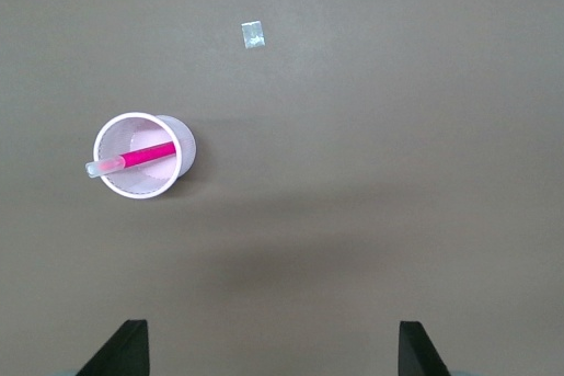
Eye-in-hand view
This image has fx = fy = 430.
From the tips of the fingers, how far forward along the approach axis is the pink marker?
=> 28.1cm
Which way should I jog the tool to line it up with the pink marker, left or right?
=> left
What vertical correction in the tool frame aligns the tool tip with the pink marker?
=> up 4.3cm
